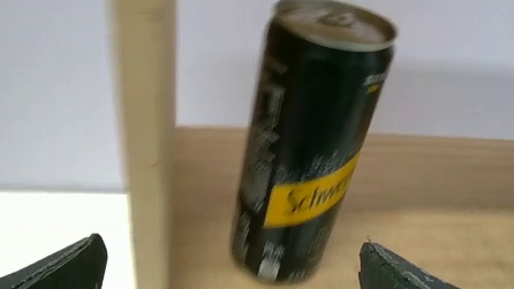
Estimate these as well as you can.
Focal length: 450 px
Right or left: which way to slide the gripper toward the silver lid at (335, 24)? Confirmed: right.
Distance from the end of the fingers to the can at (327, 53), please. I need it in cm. That's about 8.4 cm.
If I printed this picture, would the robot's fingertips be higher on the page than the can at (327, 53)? No.
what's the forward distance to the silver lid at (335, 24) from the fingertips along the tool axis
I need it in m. About 0.089 m along the axis.
